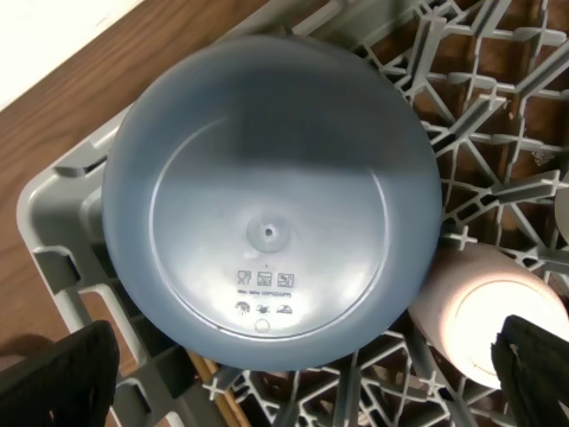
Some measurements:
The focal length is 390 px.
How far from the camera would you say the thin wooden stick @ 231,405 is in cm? Around 28.5 cm.
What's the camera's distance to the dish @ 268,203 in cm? Around 18.8 cm.
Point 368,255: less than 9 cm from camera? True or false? False.
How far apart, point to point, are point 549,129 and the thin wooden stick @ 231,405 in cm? Around 30.2 cm.
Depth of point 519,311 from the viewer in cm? Around 17.0 cm.
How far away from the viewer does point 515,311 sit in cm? Around 17.1 cm.
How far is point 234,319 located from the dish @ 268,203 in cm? Around 6.6 cm.
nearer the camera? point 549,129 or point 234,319 Point 234,319.
